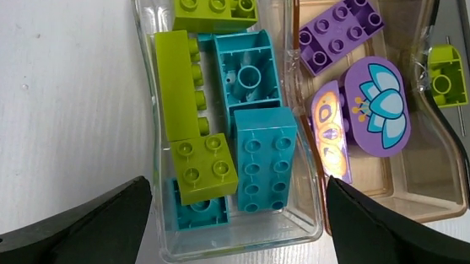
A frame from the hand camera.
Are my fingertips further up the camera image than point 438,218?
yes
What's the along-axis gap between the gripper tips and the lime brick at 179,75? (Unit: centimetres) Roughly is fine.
7
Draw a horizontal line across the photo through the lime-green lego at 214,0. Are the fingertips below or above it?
below
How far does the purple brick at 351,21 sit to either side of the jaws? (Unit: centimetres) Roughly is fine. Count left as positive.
-7
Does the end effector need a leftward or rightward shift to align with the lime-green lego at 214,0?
left
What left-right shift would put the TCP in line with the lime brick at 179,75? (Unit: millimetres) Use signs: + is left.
+35
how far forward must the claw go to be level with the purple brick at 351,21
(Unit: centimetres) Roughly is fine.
12
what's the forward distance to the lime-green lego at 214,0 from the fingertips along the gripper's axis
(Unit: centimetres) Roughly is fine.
10
